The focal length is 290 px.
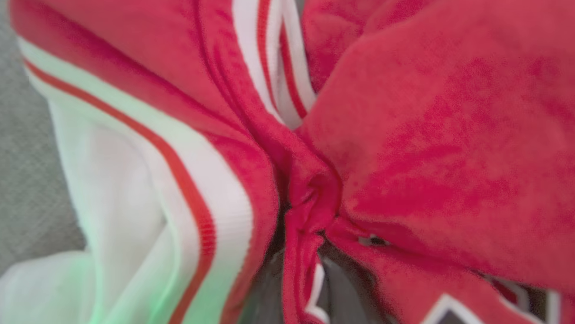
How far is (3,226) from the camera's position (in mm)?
102

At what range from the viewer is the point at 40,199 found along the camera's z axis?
10.1cm

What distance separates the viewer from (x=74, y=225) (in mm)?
100

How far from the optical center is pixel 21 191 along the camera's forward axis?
0.102 metres

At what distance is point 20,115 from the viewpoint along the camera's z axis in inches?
4.04

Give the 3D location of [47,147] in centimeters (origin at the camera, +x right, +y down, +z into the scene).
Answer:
(-8.1, -0.5, 10.2)

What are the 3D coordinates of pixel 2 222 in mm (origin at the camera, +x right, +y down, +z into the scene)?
(-98, 21, 102)

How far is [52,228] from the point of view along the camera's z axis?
3.98 inches

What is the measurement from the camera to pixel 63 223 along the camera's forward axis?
10.1 cm

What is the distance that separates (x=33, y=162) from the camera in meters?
0.102

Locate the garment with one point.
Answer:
(463, 115)
